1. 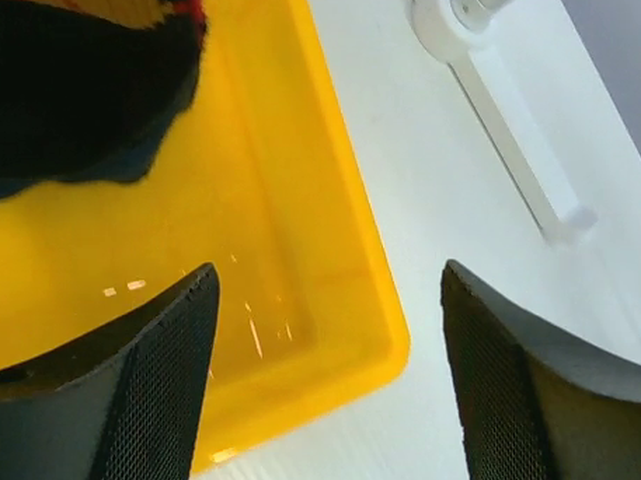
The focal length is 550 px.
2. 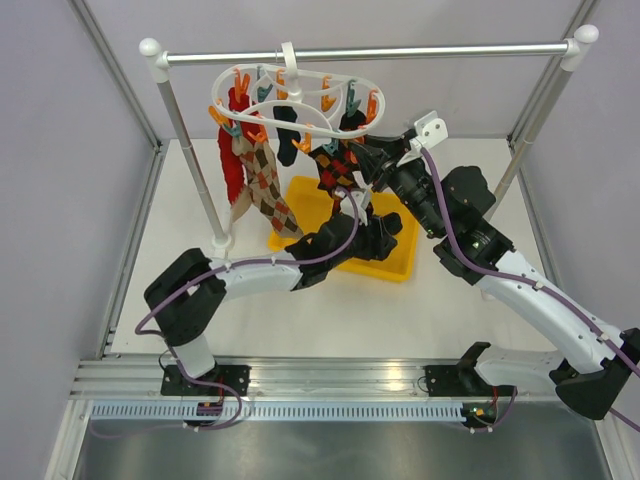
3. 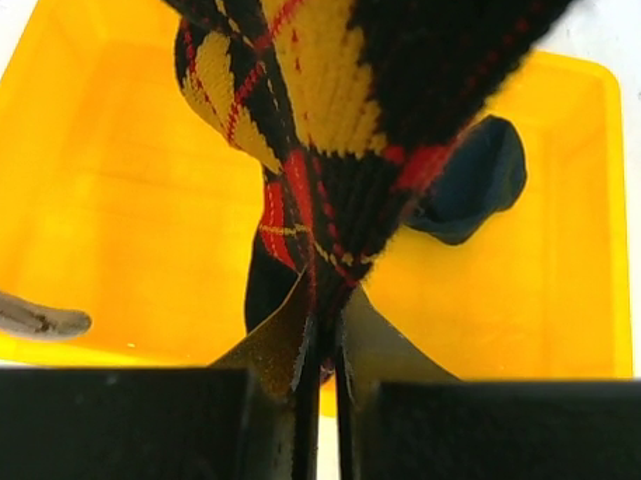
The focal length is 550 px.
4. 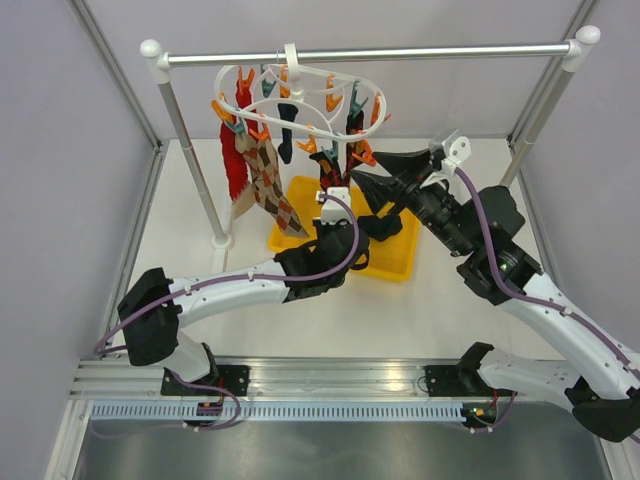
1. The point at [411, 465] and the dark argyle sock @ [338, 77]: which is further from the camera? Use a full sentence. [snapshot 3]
Measured from the camera, the farther of the point at [411, 465] and the dark argyle sock @ [338, 77] is the dark argyle sock @ [338, 77].
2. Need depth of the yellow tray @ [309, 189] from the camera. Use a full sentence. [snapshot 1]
By my estimate, the yellow tray @ [309, 189] is 26.7 cm from the camera.
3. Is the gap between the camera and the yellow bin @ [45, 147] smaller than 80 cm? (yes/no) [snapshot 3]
Yes.
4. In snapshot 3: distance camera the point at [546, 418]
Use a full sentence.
Measured from the camera, the point at [546, 418] is 3.3 cm away.
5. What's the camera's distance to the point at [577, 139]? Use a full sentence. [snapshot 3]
By my estimate, the point at [577, 139] is 36.4 cm from the camera.
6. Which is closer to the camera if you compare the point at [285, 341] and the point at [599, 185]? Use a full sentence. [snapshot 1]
For the point at [285, 341] versus the point at [599, 185], closer to the camera is the point at [285, 341].
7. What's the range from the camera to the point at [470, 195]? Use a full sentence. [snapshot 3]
Measured from the camera, the point at [470, 195] is 35.4 cm away.
